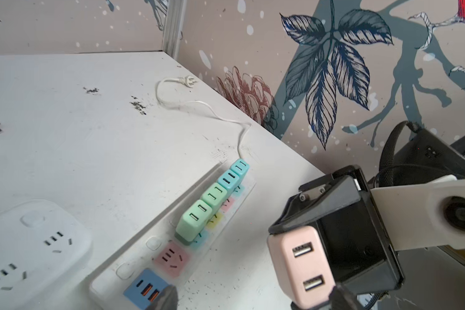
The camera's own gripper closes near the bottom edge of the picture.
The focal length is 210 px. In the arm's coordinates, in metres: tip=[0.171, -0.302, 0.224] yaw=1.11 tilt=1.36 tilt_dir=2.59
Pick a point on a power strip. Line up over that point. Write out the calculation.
Power strip: pixel (20, 250)
Going straight down, the gripper lands: below the picture
Offset right in the picture: about -0.178 m
Offset up in the picture: about 0.079 m
Picture right, in the arm's axes = (cos(yaw), sin(yaw)) = (cos(1.11), sin(1.11)) = (0.445, 0.896)
Picture up, in the arm's axes = (-sin(yaw), cos(yaw)) = (-0.896, 0.445)
Move = offset right * picture right + offset up * picture up = -0.178 * (0.445, 0.896) + 0.079 * (-0.896, 0.445) = (-0.150, -0.124) m
Target = tip + move = (0.171, -0.302) + (-0.150, -0.124) = (0.021, -0.426) m
Length of the move = sqrt((-0.150)^2 + (-0.124)^2) = 0.195 m
Lined up already (within 0.02 m)? 0.195 >= 0.02, so no
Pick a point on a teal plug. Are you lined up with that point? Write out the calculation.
Teal plug: pixel (196, 216)
Going straight down, the gripper lands: below the picture
Offset right in the picture: about -0.018 m
Offset up in the picture: about 0.138 m
Picture right, in the arm's axes = (cos(yaw), sin(yaw)) = (cos(1.11), sin(1.11)) = (0.445, 0.896)
Picture up, in the arm's axes = (-sin(yaw), cos(yaw)) = (-0.896, 0.445)
Move = offset right * picture right + offset up * picture up = -0.018 * (0.445, 0.896) + 0.138 * (-0.896, 0.445) = (-0.132, 0.045) m
Target = tip + move = (0.171, -0.302) + (-0.132, 0.045) = (0.039, -0.257) m
Length of the move = sqrt((-0.132)^2 + 0.045^2) = 0.139 m
Lined up (within 0.02 m)? 0.139 >= 0.02, so no
